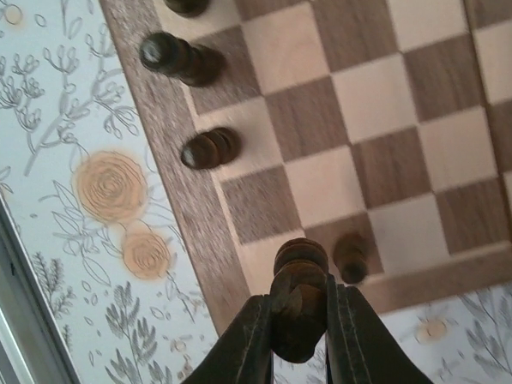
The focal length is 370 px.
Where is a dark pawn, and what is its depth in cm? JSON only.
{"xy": [185, 62], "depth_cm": 12.3}
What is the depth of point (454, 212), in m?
0.162
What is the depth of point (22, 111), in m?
0.187
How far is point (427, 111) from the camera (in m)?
0.155
